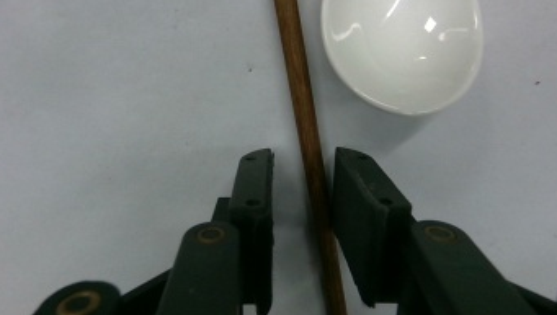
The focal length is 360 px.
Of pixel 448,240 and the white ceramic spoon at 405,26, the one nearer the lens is pixel 448,240.
